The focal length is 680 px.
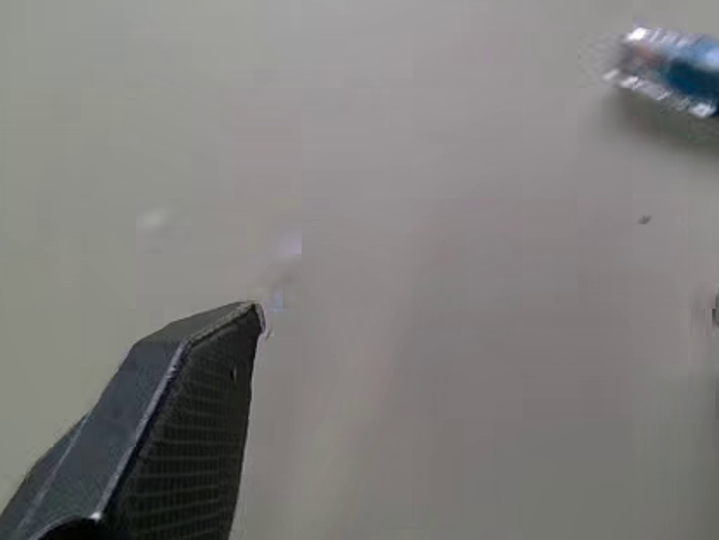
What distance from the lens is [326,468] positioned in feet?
0.348

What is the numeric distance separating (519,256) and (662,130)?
0.040 metres

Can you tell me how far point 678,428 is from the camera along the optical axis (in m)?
0.097

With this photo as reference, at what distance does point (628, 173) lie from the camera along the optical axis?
0.421 ft

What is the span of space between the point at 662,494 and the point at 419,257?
59 mm

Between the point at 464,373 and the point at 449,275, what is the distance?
2.0cm

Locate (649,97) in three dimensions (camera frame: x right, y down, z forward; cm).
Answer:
(6.0, -3.6, 13.6)

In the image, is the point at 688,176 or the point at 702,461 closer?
the point at 702,461

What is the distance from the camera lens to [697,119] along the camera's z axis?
0.429ft

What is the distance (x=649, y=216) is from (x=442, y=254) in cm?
3.9

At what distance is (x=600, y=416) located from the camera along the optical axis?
0.103 m

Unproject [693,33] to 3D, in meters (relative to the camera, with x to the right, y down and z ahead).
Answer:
(0.072, -0.051, 0.141)

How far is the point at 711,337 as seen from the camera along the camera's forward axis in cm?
10.4

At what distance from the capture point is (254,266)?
137 millimetres

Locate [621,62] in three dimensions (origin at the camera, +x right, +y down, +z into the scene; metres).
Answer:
(0.056, -0.045, 0.143)

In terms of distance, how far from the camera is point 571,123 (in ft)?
0.454

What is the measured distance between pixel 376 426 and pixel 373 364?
0.46 inches

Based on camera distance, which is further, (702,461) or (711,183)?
(711,183)

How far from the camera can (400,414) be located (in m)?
0.112

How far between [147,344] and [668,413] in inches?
2.93
